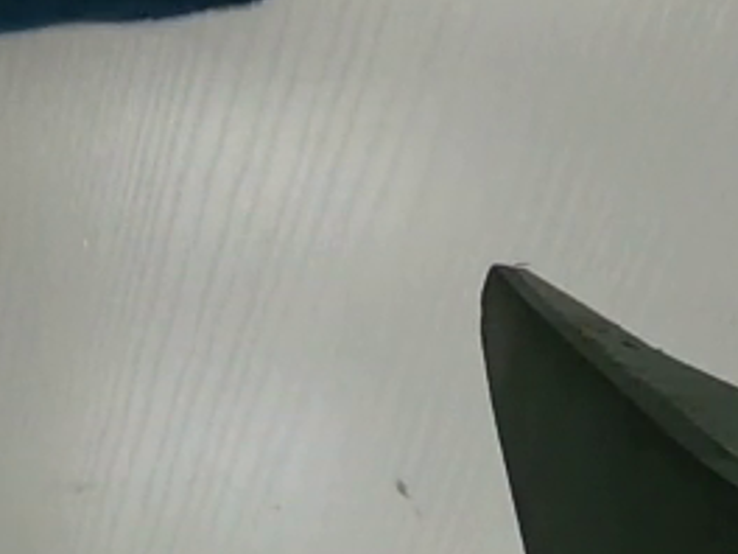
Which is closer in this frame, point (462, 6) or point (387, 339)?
point (462, 6)

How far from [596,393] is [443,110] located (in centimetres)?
12.6

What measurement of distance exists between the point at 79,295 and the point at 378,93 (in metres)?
0.077

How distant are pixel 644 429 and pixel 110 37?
13.6 cm

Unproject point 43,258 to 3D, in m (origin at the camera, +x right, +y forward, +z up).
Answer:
(-0.069, 0.225, 0.003)

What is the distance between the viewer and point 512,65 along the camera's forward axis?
0.226 m

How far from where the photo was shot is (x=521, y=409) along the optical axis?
14.1 cm

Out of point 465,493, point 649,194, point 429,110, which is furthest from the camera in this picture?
point 465,493

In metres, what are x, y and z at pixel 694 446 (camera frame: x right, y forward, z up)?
(0.025, 0.091, -0.013)

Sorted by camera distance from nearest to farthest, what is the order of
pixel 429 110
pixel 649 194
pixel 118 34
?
1. pixel 118 34
2. pixel 429 110
3. pixel 649 194

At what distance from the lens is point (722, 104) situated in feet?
0.808

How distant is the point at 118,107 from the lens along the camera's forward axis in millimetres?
209

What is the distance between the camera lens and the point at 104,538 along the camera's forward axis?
0.281m

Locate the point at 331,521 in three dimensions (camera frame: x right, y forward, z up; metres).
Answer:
(-0.012, 0.297, -0.064)

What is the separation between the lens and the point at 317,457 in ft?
0.922

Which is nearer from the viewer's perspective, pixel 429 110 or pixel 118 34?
pixel 118 34

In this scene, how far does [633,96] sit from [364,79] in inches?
2.35

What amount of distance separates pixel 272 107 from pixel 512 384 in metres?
0.095

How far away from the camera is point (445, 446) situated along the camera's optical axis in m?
0.290

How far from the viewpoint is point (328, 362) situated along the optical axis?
263 millimetres

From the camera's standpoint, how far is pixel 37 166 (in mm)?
212

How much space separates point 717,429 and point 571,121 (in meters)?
0.152
